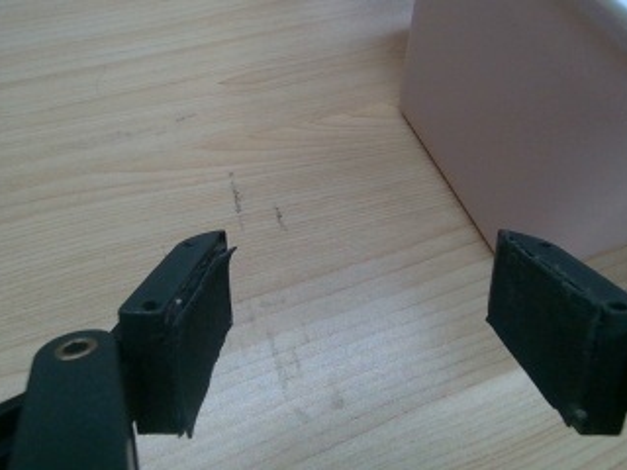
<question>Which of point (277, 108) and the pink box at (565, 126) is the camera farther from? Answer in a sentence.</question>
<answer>My answer is point (277, 108).</answer>
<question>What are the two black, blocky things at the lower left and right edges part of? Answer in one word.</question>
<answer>Gripper</answer>
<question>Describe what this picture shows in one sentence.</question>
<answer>A gripper's two black fingers are open above a light wood-grain surface with a few dark scuff marks, and part of a pale pinkish, box-like object is visible at the upper right.</answer>
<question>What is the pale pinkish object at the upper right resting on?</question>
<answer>It is resting on a light surface with a wood-grain pattern.</answer>
